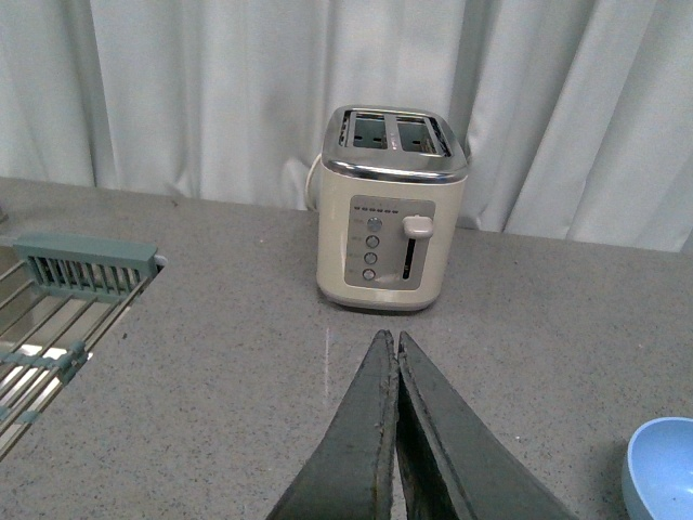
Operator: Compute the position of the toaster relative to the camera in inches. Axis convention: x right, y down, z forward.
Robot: (1.7, -3.7, 16.3)
